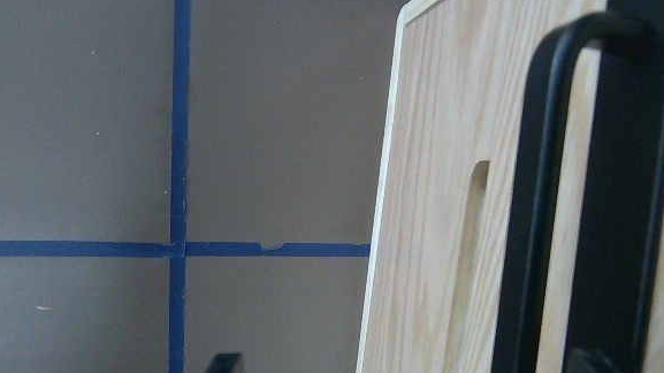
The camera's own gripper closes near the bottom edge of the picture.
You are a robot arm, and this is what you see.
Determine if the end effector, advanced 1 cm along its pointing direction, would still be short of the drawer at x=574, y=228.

yes

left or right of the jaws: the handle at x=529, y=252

right

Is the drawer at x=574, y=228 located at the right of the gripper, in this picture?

yes

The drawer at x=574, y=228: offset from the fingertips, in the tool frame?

5.4 cm right, 3.9 cm up, 2.1 cm forward

